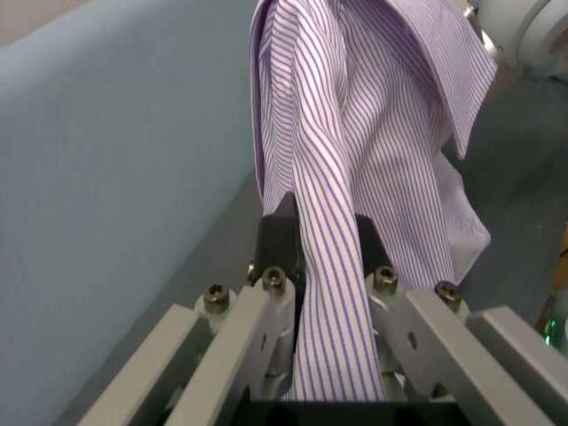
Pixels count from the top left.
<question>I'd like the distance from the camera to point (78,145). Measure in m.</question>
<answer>0.463</answer>
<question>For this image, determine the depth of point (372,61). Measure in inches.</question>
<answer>6.6</answer>
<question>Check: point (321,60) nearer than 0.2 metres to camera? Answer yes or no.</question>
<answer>yes</answer>
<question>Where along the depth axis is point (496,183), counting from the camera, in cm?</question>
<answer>48.8</answer>
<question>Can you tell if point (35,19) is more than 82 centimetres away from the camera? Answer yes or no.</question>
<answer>no</answer>
